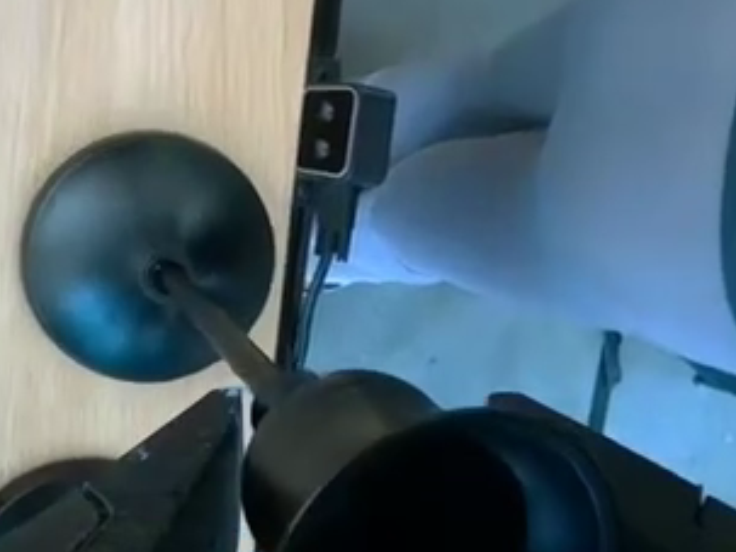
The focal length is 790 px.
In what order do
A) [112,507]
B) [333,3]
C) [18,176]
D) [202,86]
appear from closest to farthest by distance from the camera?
1. [112,507]
2. [18,176]
3. [202,86]
4. [333,3]

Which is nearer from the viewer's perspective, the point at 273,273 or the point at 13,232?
the point at 13,232

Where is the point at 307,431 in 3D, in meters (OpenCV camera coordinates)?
(-0.006, 0.015, 0.074)

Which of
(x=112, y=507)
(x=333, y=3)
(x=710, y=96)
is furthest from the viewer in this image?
(x=710, y=96)

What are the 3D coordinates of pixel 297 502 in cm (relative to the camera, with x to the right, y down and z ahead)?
(-0.6, 1.9, 6.7)

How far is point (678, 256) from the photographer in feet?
1.903

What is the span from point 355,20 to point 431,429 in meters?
1.458

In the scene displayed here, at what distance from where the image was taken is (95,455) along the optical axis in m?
0.225

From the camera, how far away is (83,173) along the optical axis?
7.95 inches

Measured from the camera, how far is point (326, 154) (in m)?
0.391

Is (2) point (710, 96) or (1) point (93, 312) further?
(2) point (710, 96)

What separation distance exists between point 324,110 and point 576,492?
13.33 inches

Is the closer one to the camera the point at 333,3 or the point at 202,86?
the point at 202,86

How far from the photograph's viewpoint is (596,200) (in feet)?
2.125

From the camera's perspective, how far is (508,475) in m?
0.072

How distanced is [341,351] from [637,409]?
838 mm

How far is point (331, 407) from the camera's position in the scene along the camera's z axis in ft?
0.247

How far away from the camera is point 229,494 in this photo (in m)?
0.089

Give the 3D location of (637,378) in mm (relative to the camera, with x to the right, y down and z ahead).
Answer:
(628, 242, 1908)

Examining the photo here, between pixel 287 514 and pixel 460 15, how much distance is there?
1625 millimetres

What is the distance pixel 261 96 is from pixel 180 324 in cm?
7.4

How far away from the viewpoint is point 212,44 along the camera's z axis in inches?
8.93

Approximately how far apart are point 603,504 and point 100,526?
4.5 cm
